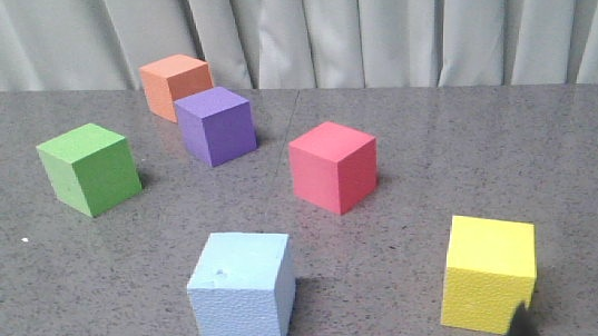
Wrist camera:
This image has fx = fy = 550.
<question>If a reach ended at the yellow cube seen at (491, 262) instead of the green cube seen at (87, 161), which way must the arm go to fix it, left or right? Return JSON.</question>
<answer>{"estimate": "left"}</answer>
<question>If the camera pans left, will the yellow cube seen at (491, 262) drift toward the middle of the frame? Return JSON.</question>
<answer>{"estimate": "no"}</answer>
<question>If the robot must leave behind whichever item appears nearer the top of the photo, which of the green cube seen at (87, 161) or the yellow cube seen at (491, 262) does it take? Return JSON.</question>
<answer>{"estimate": "the yellow cube"}</answer>
